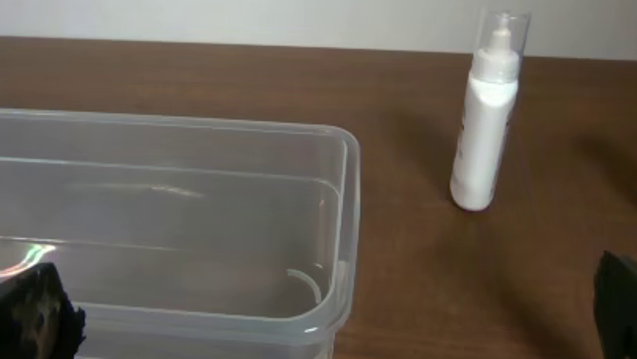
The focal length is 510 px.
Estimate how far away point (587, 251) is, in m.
0.327
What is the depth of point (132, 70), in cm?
57.1
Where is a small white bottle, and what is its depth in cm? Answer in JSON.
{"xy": [493, 84], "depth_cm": 32.0}
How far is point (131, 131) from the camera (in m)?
0.284
